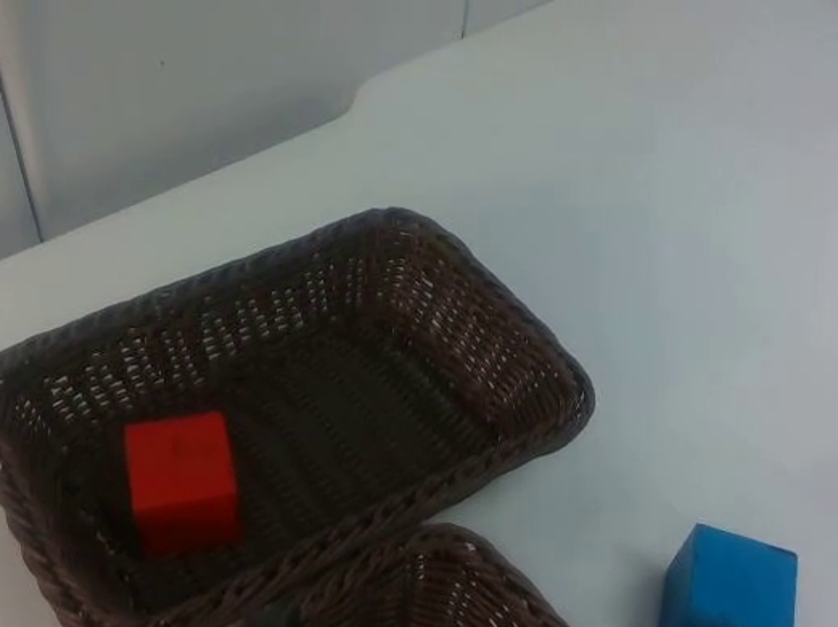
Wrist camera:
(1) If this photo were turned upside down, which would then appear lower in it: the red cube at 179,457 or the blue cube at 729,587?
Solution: the red cube
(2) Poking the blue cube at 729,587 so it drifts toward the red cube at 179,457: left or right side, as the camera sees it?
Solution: right
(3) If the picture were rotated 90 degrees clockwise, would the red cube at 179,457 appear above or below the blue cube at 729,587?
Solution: above
